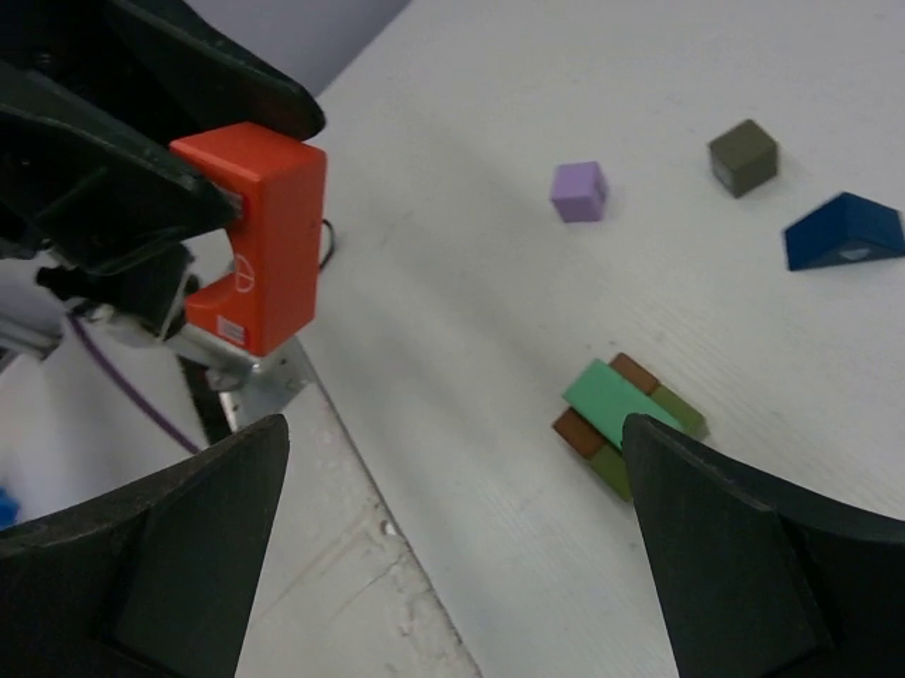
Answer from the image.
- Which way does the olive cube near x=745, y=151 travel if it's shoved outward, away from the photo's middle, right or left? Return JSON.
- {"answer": "right"}
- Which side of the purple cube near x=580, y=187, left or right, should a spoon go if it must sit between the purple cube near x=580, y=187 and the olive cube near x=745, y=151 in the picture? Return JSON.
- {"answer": "right"}
